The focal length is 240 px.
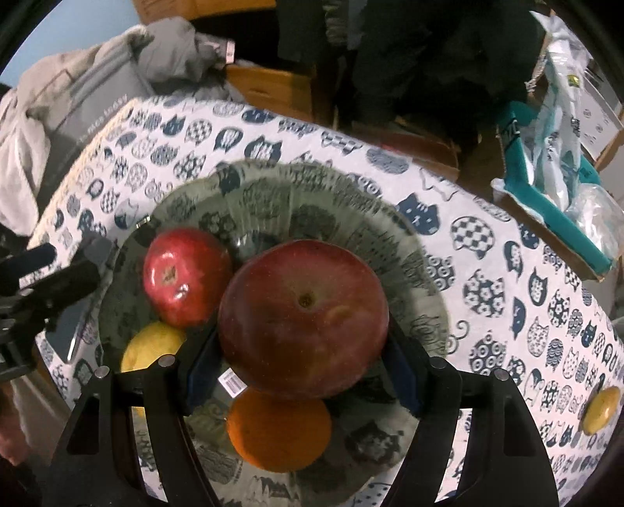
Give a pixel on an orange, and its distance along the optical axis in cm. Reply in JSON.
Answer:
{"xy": [279, 429], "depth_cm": 9.9}

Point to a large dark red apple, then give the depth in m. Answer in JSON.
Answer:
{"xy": [302, 316], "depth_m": 0.082}

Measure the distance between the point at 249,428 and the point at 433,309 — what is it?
0.141 meters

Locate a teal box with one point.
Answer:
(546, 195)

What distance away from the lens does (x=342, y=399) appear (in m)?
0.142

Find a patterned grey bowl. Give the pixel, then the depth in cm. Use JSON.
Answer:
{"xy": [312, 183], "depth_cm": 20.4}

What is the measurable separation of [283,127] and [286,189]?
0.238ft

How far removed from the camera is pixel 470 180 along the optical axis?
38.8cm

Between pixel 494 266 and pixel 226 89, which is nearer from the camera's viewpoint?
pixel 494 266

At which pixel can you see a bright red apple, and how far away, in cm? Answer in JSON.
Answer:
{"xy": [185, 280], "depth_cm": 13.4}

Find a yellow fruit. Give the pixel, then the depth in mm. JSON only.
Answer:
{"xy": [150, 347], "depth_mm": 122}

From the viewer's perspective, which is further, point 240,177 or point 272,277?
point 240,177

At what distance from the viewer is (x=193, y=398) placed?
6.4cm

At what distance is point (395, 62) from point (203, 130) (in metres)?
0.302

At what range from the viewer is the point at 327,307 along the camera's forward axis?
0.084m

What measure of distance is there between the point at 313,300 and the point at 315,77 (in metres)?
0.629

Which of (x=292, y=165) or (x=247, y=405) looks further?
(x=292, y=165)

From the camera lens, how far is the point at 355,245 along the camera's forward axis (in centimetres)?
18.5

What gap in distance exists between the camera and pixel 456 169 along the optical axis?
446 mm

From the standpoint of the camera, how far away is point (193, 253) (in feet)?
0.460

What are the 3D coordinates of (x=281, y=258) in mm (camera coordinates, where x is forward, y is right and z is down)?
(96, -8, 3)

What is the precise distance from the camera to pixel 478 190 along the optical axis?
1.138 ft

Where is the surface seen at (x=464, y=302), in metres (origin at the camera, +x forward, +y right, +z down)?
(0.144, 0.119, 0.036)
